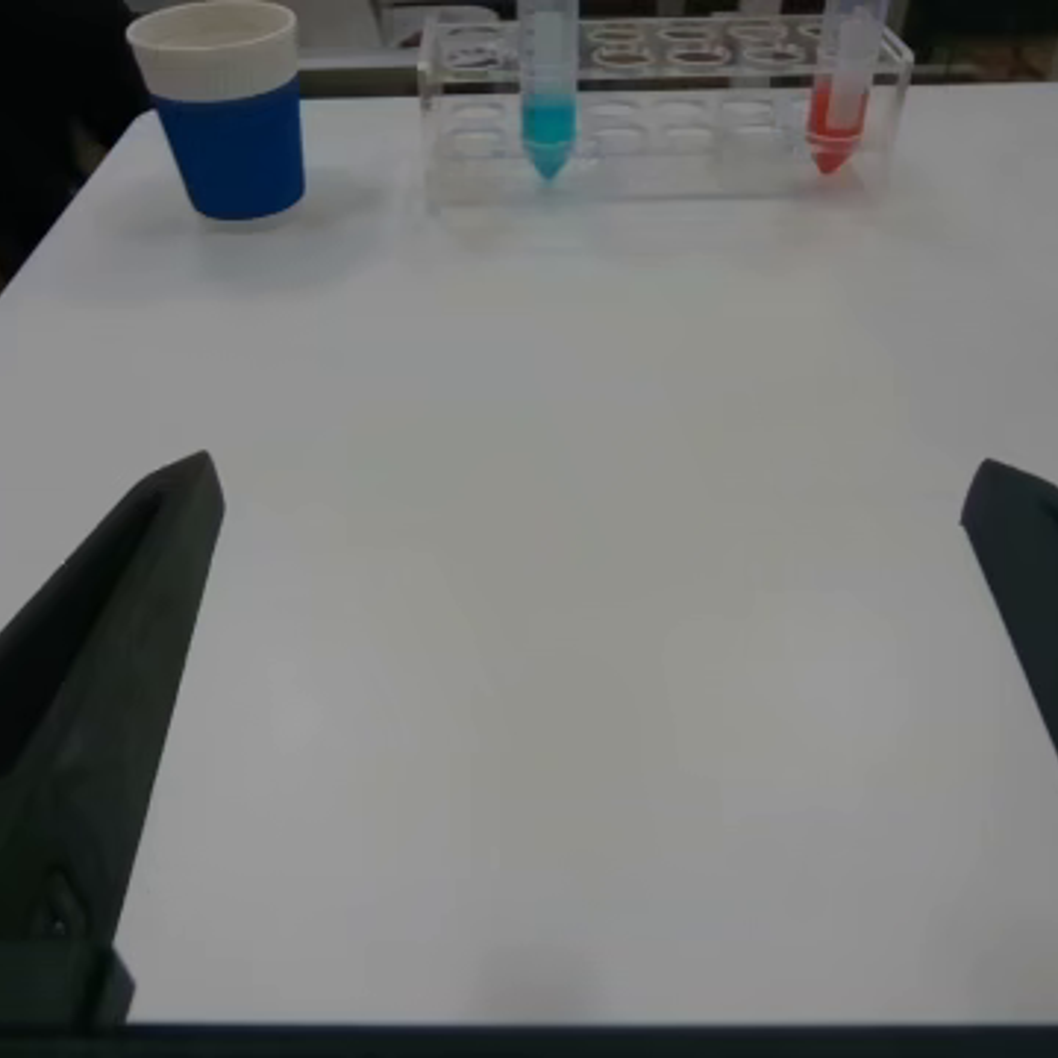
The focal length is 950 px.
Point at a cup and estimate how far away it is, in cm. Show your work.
Pixel: (218, 54)
Endpoints: (161, 114), (299, 106)
Apparent size = sqrt((299 - 161)**2 + (114 - 106)**2) = 138 px
True size ~ 6.3 cm
Distance = focal length * true size / apparent size = 950 * 6.3 / 138 = 43.4 cm
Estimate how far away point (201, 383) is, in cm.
38.7
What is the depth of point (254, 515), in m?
0.328
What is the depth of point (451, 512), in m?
0.328
